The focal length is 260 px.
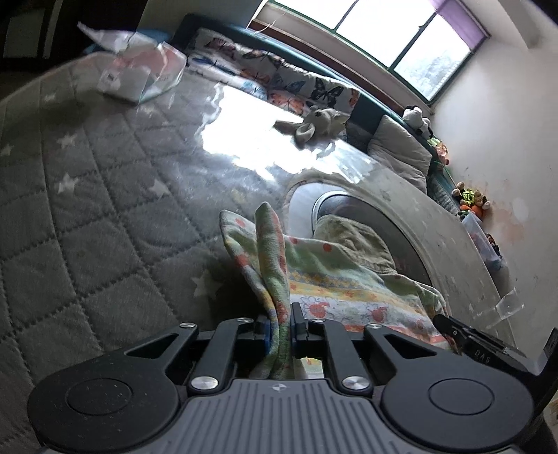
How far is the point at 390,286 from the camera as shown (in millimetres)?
269

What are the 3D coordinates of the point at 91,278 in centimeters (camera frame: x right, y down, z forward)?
(-12.3, 2.2, 13.4)

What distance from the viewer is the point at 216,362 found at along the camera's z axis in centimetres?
6.8

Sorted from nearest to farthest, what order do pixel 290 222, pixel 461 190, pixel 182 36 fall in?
pixel 290 222 → pixel 182 36 → pixel 461 190

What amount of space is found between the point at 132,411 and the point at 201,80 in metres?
0.524

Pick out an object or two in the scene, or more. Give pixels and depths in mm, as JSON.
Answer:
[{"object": "colourful printed garment", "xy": [335, 279], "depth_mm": 222}, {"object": "table", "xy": [87, 210], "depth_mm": 158}]

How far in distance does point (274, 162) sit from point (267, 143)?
4.8cm

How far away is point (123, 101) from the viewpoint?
259mm

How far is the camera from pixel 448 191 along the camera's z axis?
1.759m

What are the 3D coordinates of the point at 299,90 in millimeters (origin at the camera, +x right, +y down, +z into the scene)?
(112, -966, 1423)

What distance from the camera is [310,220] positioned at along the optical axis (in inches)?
11.49

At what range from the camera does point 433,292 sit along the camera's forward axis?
11.81 inches

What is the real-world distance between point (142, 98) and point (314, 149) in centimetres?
29.1

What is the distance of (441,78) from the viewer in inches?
79.72

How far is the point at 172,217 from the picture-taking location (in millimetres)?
198

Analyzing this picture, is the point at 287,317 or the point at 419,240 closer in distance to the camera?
the point at 287,317

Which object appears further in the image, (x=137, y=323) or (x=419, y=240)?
(x=419, y=240)

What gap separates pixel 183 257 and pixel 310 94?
5.284 ft
